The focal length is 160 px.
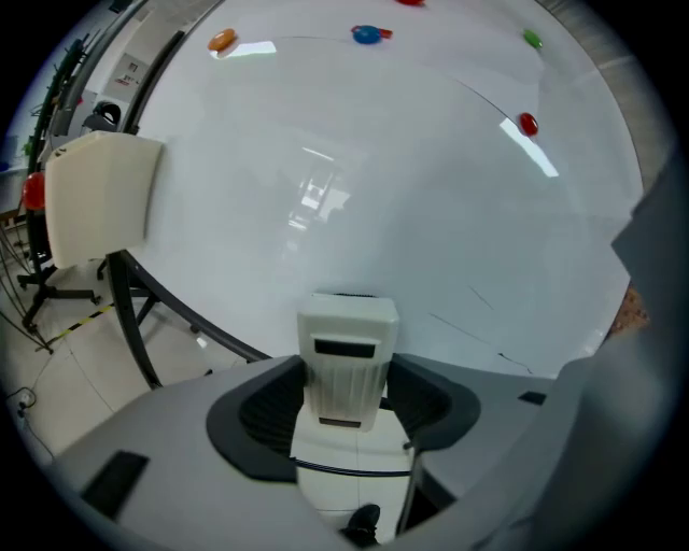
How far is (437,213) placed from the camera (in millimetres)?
98

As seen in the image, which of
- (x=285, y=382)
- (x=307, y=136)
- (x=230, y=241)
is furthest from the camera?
(x=230, y=241)

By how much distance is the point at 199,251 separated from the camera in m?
0.117

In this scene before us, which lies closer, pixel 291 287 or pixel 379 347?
pixel 379 347

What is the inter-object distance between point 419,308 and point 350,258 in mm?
67

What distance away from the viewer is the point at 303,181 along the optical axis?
0.097m

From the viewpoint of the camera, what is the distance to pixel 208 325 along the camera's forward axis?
0.455 ft

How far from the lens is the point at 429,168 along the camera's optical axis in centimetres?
8.9

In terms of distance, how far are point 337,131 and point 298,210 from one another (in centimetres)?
5.9

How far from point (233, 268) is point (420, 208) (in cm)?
15.0

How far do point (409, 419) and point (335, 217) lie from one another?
0.123 m

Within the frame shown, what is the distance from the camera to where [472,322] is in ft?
0.397

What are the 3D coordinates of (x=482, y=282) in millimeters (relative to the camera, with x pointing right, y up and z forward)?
(115, -7, 110)

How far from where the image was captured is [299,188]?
9.9cm

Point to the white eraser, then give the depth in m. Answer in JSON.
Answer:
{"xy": [348, 349], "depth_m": 0.075}

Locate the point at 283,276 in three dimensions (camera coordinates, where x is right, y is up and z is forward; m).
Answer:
(-0.045, -0.002, 0.118)

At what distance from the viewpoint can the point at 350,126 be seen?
0.084m

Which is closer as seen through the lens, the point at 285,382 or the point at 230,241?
the point at 285,382
